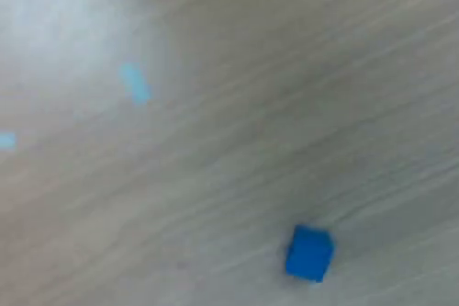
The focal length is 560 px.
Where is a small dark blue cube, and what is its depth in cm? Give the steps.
Pixel: (310, 251)
Edges: (302, 278), (317, 229)
Apparent size = √((317 - 302)² + (278 - 229)²) = 51 px
True size ≈ 3.3 cm
Distance = focal length × true size / apparent size = 560 × 3.3 / 51 = 36.2 cm
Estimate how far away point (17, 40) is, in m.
0.33
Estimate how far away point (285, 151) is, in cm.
36.0
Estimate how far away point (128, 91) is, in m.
0.34
